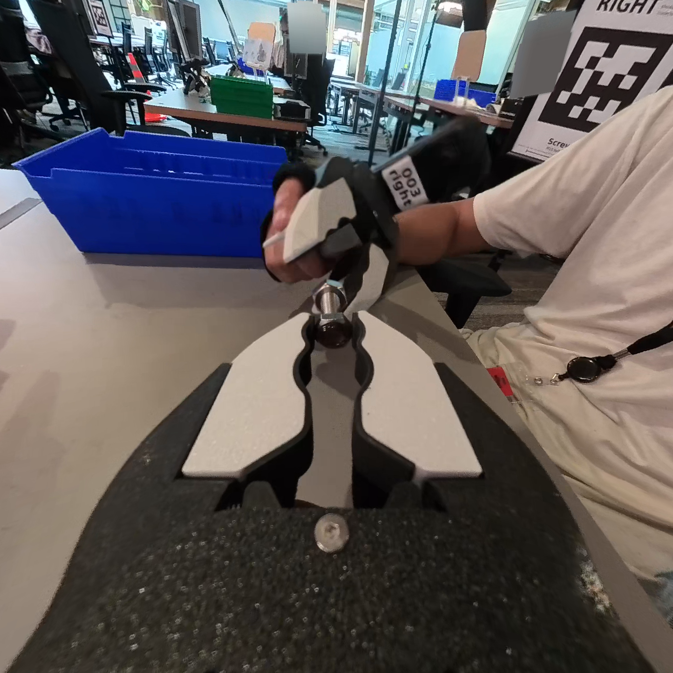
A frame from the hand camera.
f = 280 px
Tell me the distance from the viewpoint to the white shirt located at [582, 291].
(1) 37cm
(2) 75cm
(1)
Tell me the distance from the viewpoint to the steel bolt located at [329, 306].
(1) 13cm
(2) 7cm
(1)
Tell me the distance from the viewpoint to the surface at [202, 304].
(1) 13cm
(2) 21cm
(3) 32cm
(3)
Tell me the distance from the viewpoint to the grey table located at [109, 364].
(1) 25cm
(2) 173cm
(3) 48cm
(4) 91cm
(1)
